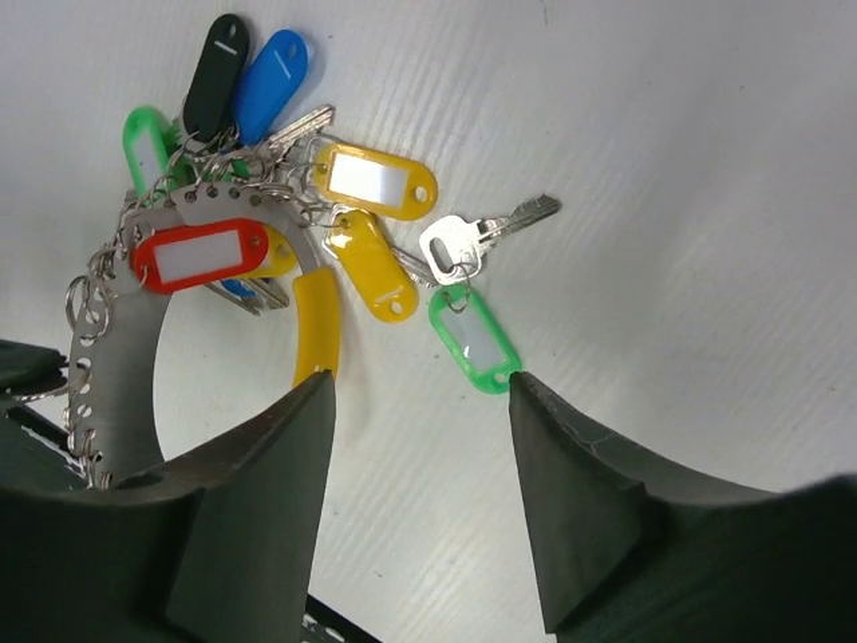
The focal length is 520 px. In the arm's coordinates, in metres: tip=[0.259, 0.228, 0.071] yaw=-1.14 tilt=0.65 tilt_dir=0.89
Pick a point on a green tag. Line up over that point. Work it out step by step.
Green tag: at (472, 334)
Spot straight below the gripper: (473, 318)
Error right in the picture ~ 0.000 m
Error up in the picture ~ -0.007 m
Picture right, in the arm's axes = (cos(yaw), sin(yaw)) = (cos(-1.14), sin(-1.14)) = (0.418, -0.909)
Picture up, in the arm's axes = (-sin(yaw), cos(yaw)) = (0.909, 0.418)
Move = error right * picture right + error up * picture up = 0.000 * (0.418, -0.909) + (-0.007) * (0.909, 0.418) = (-0.006, -0.003) m
New position = tip + move = (0.259, 0.228) + (-0.006, -0.003) = (0.253, 0.225) m
Distance to move = sqrt((-0.006)**2 + (-0.003)**2) = 0.007 m
Lined up before the move (within 0.02 m)? 0.007 < 0.02, so yes
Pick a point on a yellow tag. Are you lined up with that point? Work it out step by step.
Yellow tag: at (358, 177)
Spot straight below the gripper: (473, 318)
Error right in the picture ~ -0.045 m
Error up in the picture ~ 0.054 m
Picture right, in the arm's axes = (cos(yaw), sin(yaw)) = (cos(-1.14), sin(-1.14)) = (0.418, -0.909)
Picture up, in the arm's axes = (-sin(yaw), cos(yaw)) = (0.909, 0.418)
Move = error right * picture right + error up * picture up = -0.045 * (0.418, -0.909) + 0.054 * (0.909, 0.418) = (0.030, 0.063) m
New position = tip + move = (0.259, 0.228) + (0.030, 0.063) = (0.289, 0.291) m
Distance to move = sqrt(0.030**2 + 0.063**2) = 0.070 m
Lined up (within 0.02 m)? 0.070 >= 0.02, so no
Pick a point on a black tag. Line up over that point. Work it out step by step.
Black tag: at (206, 114)
Spot straight below the gripper: (473, 318)
Error right in the picture ~ -0.106 m
Error up in the picture ~ 0.077 m
Picture right, in the arm's axes = (cos(yaw), sin(yaw)) = (cos(-1.14), sin(-1.14)) = (0.418, -0.909)
Picture up, in the arm's axes = (-sin(yaw), cos(yaw)) = (0.909, 0.418)
Move = error right * picture right + error up * picture up = -0.106 * (0.418, -0.909) + 0.077 * (0.909, 0.418) = (0.026, 0.129) m
New position = tip + move = (0.259, 0.228) + (0.026, 0.129) = (0.285, 0.357) m
Distance to move = sqrt(0.026**2 + 0.129**2) = 0.132 m
Lined up before the move (within 0.02 m)? 0.132 >= 0.02, so no
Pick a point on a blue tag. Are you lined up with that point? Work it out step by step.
Blue tag: at (275, 74)
Spot straight below the gripper: (473, 318)
Error right in the picture ~ -0.075 m
Error up in the picture ~ 0.091 m
Picture right, in the arm's axes = (cos(yaw), sin(yaw)) = (cos(-1.14), sin(-1.14)) = (0.418, -0.909)
Picture up, in the arm's axes = (-sin(yaw), cos(yaw)) = (0.909, 0.418)
Move = error right * picture right + error up * picture up = -0.075 * (0.418, -0.909) + 0.091 * (0.909, 0.418) = (0.051, 0.106) m
New position = tip + move = (0.259, 0.228) + (0.051, 0.106) = (0.310, 0.334) m
Distance to move = sqrt(0.051**2 + 0.106**2) = 0.118 m
Lined up (within 0.02 m)? 0.118 >= 0.02, so no
